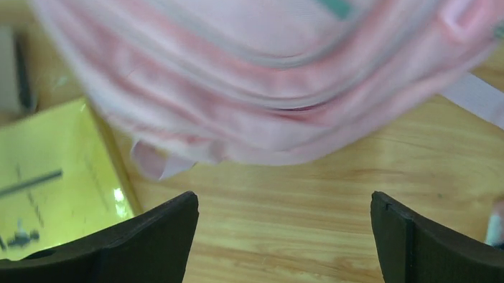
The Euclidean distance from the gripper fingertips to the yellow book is 0.26 meters.
